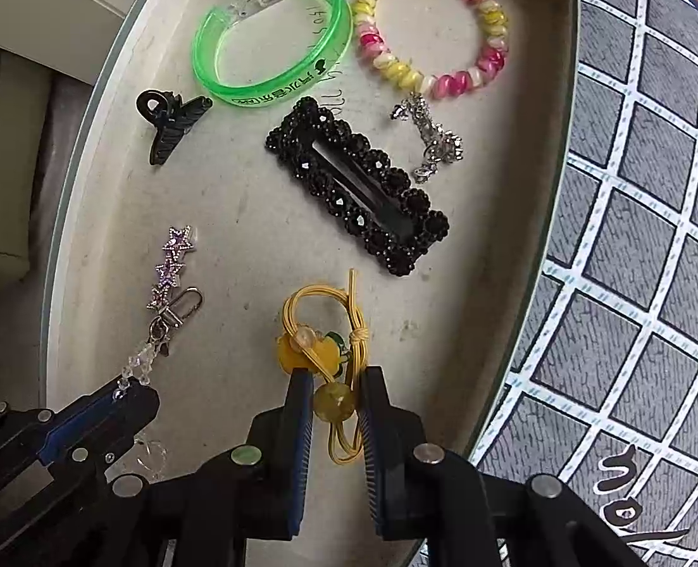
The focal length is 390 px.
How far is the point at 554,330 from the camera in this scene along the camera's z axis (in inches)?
5.10

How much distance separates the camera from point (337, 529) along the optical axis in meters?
0.151

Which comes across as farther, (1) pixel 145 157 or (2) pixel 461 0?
(1) pixel 145 157

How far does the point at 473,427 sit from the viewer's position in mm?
107

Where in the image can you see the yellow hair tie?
(328, 352)

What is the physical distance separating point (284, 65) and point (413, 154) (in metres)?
0.074

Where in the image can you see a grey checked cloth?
(692, 231)

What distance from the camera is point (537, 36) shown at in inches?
4.79

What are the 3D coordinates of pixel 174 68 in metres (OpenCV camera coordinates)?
(-0.095, -0.119, 0.175)

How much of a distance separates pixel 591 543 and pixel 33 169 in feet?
4.252

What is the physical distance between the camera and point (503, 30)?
0.121 meters

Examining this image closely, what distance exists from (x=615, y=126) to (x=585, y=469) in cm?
13.8

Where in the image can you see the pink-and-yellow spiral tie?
[433, 32]

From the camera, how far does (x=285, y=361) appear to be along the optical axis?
130 mm

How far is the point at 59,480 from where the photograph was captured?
0.094 meters

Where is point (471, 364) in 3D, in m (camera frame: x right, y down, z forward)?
(0.045, 0.029, 0.135)

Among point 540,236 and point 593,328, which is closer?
point 540,236

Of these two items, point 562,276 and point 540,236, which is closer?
point 540,236

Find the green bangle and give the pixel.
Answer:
(274,35)

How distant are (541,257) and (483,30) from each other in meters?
0.101

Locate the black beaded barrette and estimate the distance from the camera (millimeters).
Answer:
(360, 187), 139 millimeters

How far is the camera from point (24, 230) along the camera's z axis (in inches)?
32.02
